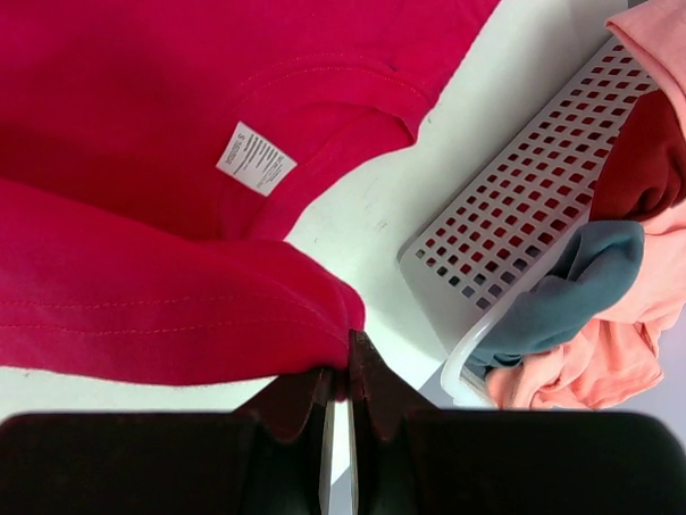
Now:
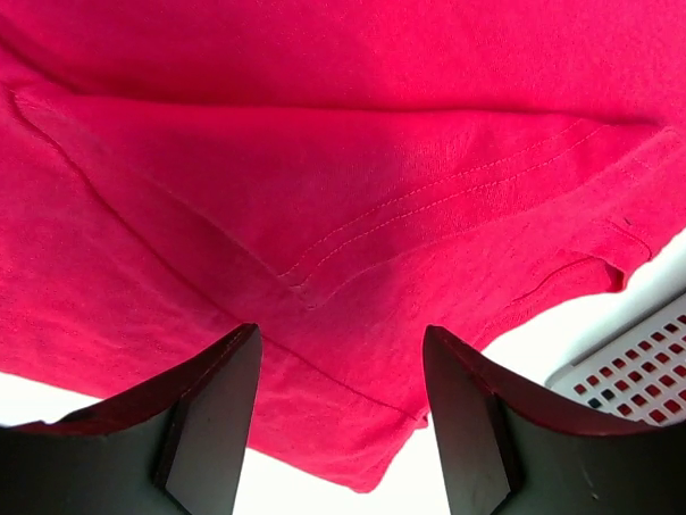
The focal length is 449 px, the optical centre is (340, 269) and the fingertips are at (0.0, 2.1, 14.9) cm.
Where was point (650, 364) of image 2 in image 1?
[464, 226]
